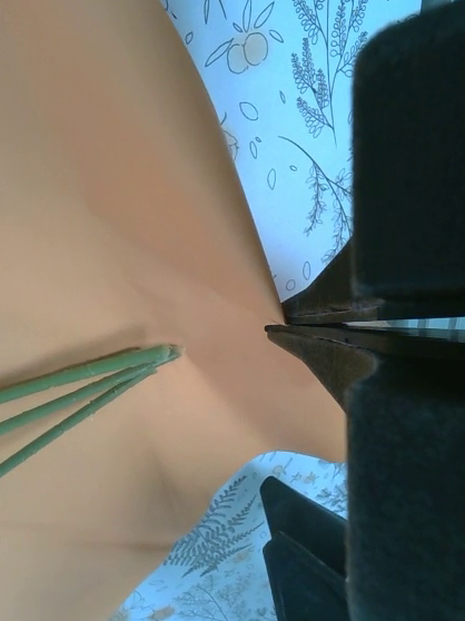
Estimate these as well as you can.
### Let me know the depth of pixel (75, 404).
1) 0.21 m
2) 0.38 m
1) 0.21 m

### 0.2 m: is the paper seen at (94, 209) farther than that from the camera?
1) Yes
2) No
2) No

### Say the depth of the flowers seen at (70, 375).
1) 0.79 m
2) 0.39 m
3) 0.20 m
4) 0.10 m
3) 0.20 m

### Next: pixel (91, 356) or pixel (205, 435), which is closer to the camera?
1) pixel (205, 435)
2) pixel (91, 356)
2) pixel (91, 356)

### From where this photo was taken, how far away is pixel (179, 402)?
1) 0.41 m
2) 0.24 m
2) 0.24 m

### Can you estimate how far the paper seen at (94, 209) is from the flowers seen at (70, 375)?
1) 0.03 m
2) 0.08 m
2) 0.08 m

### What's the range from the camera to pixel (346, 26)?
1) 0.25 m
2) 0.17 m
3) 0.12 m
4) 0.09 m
2) 0.17 m

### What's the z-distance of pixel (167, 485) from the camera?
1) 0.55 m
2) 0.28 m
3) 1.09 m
2) 0.28 m

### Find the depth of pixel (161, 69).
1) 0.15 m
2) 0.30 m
1) 0.15 m

